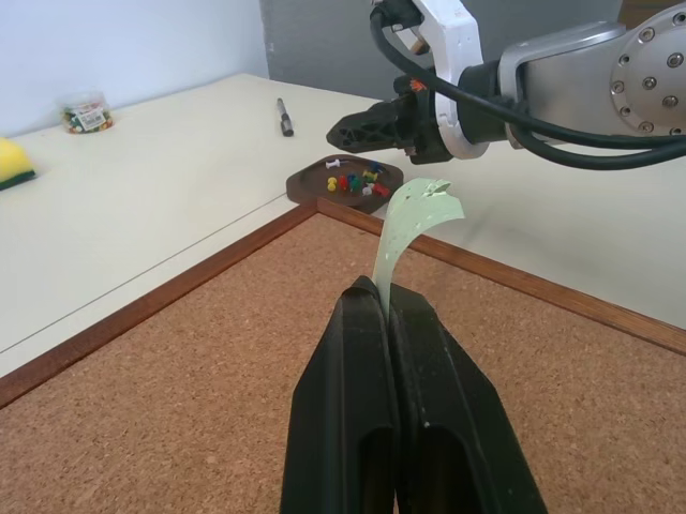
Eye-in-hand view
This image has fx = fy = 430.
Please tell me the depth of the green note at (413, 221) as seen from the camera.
0.102 m
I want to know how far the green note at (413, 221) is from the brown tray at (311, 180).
0.301 m
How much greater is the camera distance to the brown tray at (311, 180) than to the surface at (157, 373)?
0.187 m
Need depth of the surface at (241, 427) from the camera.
0.180 m
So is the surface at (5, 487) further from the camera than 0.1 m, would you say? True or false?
True
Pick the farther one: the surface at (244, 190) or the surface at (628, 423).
The surface at (244, 190)
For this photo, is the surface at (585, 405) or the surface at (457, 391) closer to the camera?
The surface at (457, 391)
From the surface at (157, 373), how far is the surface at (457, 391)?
0.183 m
